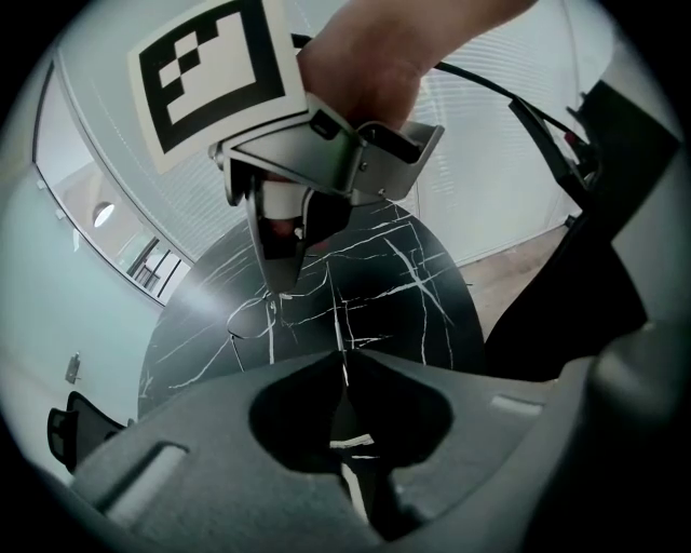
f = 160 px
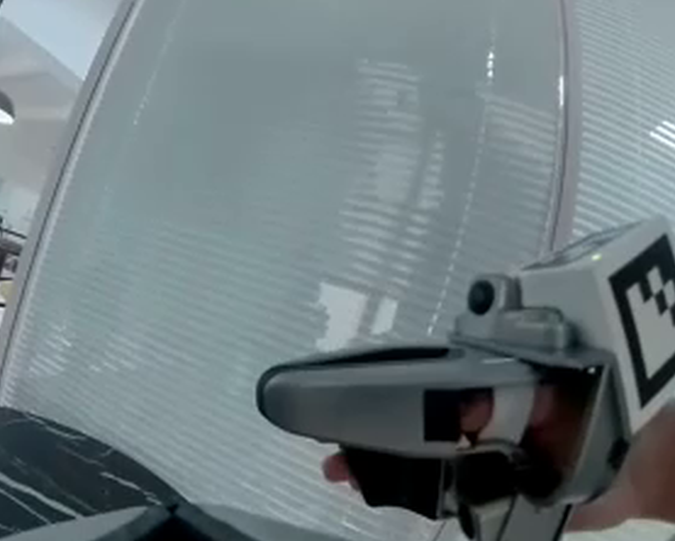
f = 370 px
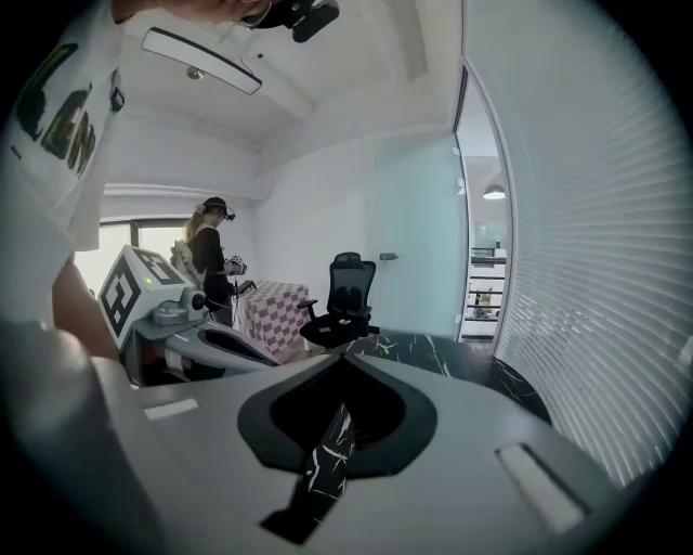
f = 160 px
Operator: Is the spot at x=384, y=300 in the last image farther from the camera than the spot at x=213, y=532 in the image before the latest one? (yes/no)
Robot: Yes
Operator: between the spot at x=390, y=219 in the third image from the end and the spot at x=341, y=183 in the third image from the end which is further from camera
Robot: The spot at x=390, y=219 in the third image from the end
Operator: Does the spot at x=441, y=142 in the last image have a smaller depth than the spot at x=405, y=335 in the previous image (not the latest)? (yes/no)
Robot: No
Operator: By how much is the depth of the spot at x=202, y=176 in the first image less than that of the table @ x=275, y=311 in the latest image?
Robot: 94.4 centimeters
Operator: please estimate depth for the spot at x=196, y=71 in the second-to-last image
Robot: Approx. 84.4 centimeters
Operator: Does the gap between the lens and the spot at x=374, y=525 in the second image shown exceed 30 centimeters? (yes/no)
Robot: Yes
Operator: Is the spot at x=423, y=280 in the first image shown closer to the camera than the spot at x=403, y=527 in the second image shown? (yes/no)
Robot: Yes
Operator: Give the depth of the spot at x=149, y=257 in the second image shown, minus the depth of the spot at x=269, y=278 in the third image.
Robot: -198.2 centimeters
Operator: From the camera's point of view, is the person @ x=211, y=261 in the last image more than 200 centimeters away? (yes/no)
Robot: No
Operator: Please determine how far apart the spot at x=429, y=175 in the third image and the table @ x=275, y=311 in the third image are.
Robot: Approx. 210.7 centimeters
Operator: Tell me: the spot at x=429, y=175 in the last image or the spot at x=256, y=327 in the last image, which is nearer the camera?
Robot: The spot at x=256, y=327 in the last image
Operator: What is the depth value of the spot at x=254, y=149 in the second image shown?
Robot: Approx. 78.8 centimeters
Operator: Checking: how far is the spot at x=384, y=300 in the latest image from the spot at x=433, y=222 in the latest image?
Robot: Approx. 106.3 centimeters
